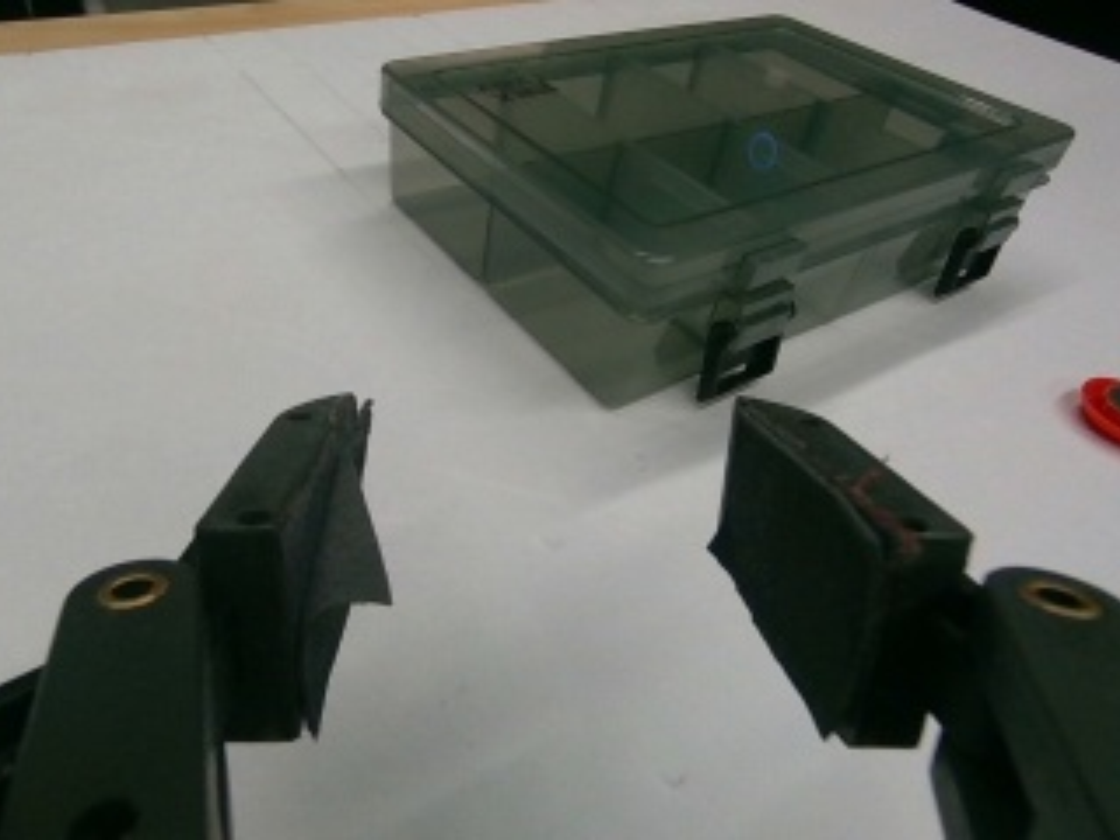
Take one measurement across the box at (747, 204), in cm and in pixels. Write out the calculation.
Physical size ≈ 20.1 cm
Opposite edges: (437, 242), (1049, 169)
Apparent size = √((1049 − 437)² + (242 − 169)²) = 616 px
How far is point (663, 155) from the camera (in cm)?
24.6
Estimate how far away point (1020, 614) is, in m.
0.062
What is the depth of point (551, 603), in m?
0.161
